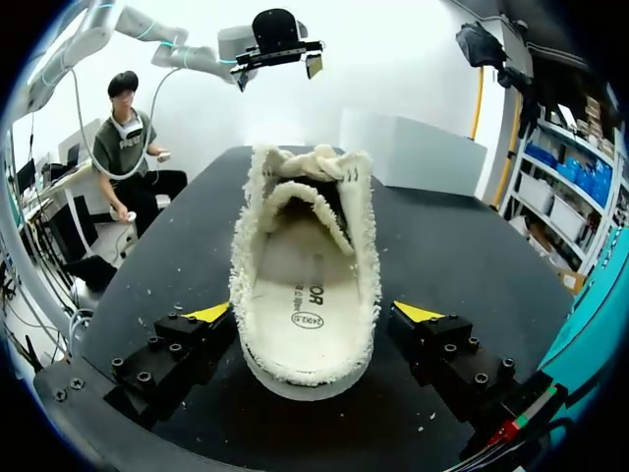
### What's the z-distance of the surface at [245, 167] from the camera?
approximately 16.7 in

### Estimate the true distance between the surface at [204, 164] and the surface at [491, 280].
approximately 64.9 in

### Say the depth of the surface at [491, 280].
approximately 6.9 in

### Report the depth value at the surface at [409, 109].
approximately 47.6 in

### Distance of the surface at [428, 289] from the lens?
approximately 6.6 in

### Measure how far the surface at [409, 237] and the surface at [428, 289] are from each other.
approximately 3.4 in

